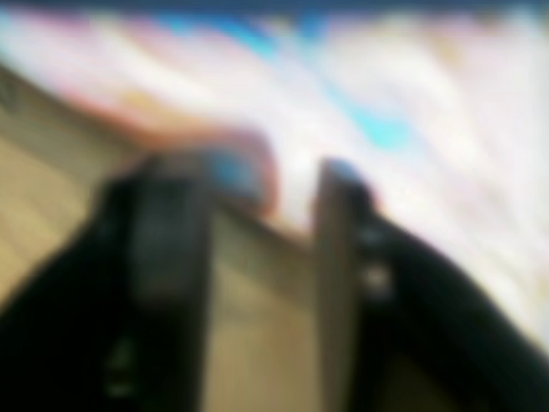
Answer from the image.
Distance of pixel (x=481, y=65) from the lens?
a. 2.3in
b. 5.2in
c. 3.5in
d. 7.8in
b

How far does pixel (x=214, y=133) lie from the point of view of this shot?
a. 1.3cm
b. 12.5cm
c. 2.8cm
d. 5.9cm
b

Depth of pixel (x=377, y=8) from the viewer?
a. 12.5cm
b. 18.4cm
a

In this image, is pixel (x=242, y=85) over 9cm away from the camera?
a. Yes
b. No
a

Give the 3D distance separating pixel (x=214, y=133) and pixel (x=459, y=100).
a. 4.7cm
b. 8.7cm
a

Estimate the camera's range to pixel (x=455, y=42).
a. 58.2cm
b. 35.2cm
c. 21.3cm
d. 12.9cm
d

